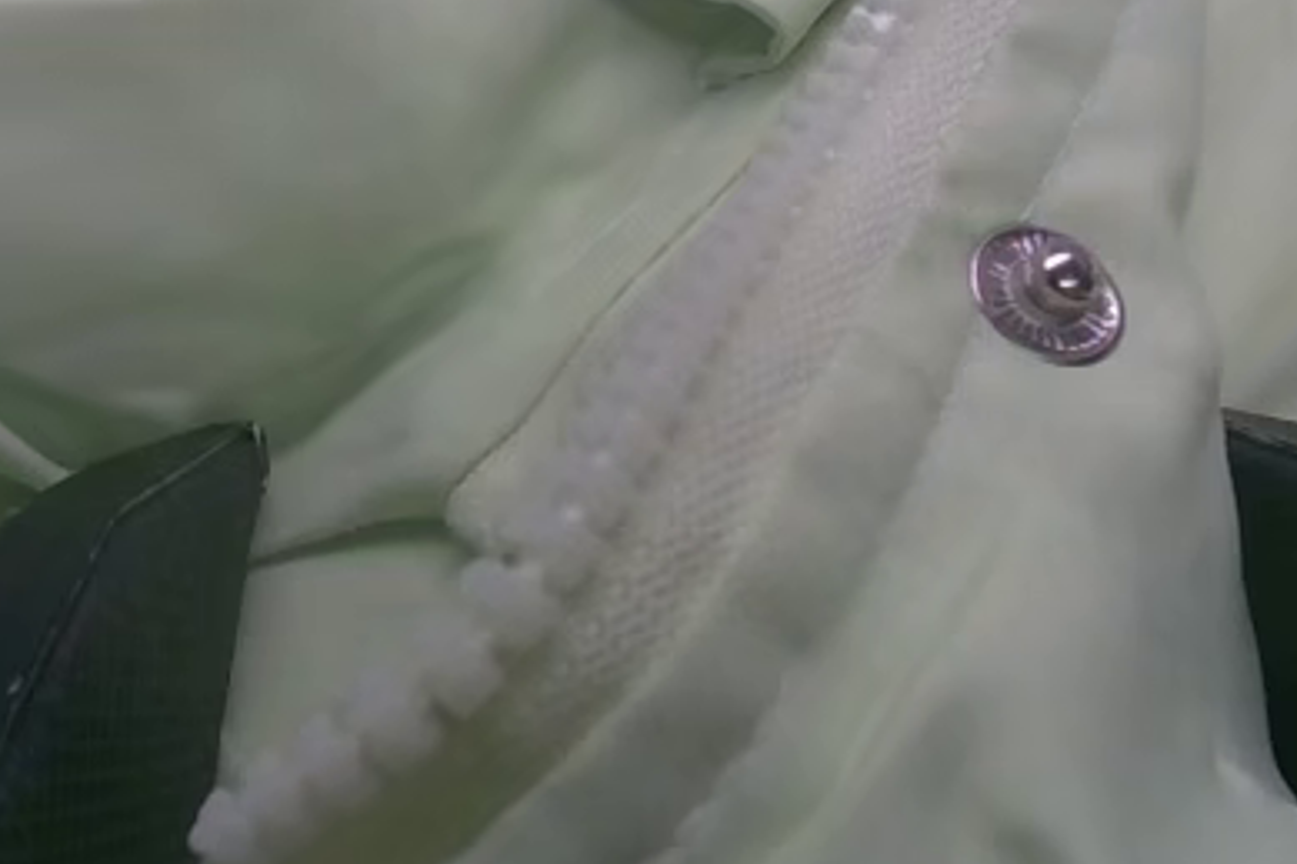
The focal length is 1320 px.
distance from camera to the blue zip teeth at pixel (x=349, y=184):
Blue zip teeth not found
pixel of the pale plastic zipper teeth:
(x=655, y=361)
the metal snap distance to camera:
81 mm
